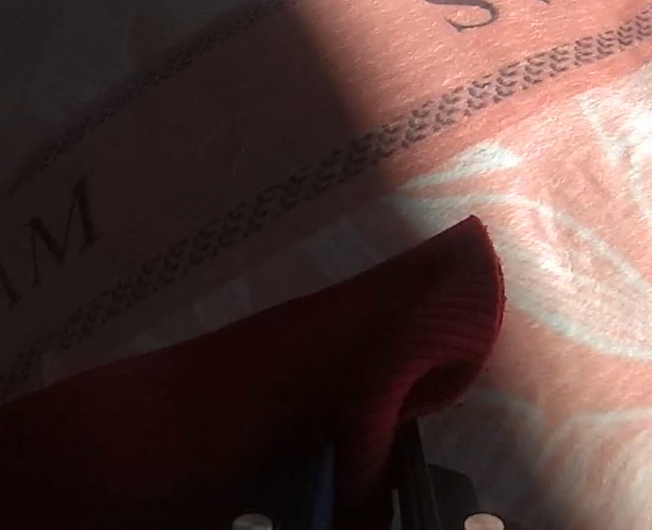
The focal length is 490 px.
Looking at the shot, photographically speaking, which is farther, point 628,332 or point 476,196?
point 476,196

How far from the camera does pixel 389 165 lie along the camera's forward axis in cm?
16.6

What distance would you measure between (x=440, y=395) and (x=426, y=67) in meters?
0.128

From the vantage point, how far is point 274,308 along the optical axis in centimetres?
15.2

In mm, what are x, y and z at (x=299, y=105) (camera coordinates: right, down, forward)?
(-11, -63, 188)

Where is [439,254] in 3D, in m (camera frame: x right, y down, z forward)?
(0.032, -0.003, 0.136)

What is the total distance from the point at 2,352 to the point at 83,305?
0.181 ft

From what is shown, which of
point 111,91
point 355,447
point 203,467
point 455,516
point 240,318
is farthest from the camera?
point 111,91

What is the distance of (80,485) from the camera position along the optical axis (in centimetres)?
14.0

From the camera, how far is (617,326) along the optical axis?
0.406 ft

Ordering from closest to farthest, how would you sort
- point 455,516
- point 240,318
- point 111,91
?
point 455,516, point 240,318, point 111,91

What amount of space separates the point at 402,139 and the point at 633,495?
136mm

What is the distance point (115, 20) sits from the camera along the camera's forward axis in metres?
0.271

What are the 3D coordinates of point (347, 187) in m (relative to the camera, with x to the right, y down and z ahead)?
(0.007, -0.027, 0.166)

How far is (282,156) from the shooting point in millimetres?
179

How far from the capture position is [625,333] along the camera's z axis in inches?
4.81

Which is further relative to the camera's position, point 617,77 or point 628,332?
point 617,77

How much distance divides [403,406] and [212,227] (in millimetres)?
98

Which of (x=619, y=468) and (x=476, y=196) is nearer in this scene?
(x=619, y=468)

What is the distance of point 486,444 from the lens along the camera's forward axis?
0.396 ft

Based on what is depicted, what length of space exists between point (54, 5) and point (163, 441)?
38.5cm

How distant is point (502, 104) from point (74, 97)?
226 mm

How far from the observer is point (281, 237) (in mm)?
166
